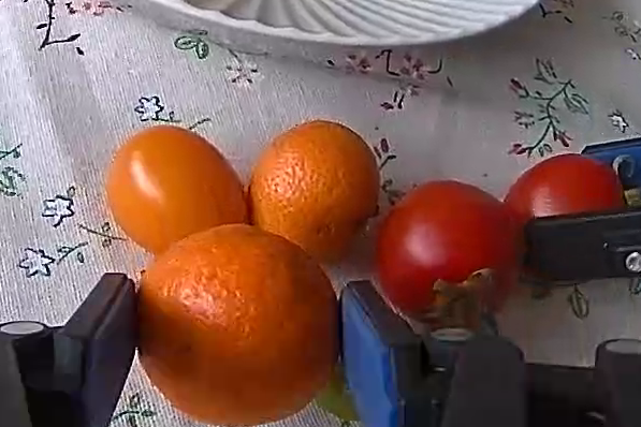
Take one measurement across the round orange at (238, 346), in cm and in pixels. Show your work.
True span ≈ 3.8 cm
Edge pixels: (238, 225), (238, 426)
Span in pixels = 426 - 225 = 201 px
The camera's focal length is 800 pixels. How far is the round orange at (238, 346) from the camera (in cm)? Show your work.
Distance from the camera = focal length × true span / span in pixels = 800 × 3.8 / 201 = 15.1 cm
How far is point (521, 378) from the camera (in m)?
0.09
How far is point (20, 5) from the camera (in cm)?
25.9
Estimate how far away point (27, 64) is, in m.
0.24
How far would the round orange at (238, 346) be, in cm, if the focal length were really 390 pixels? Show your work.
Distance from the camera = focal length × true span / span in pixels = 390 × 3.8 / 201 = 7.4 cm
